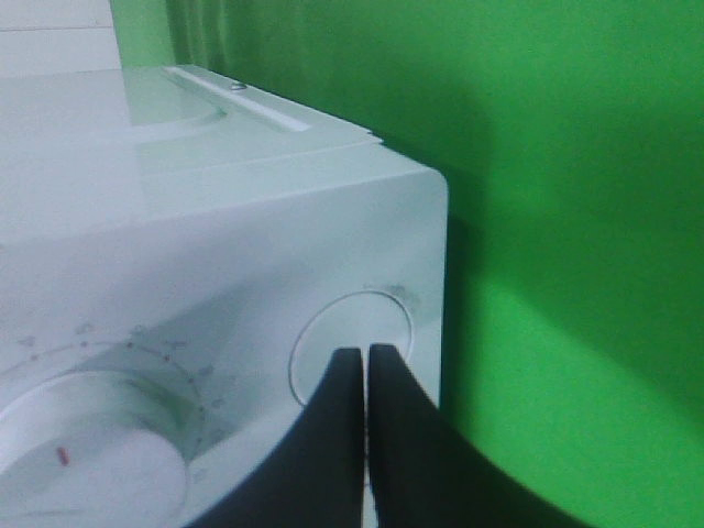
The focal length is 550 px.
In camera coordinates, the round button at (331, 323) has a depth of 135 mm.
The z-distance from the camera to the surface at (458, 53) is 152 mm.
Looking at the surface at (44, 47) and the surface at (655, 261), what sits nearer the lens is the surface at (655, 261).
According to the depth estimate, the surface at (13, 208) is 112 mm from the camera.
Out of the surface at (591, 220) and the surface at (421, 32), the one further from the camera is the surface at (421, 32).
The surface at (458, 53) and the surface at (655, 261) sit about 77 mm from each other.
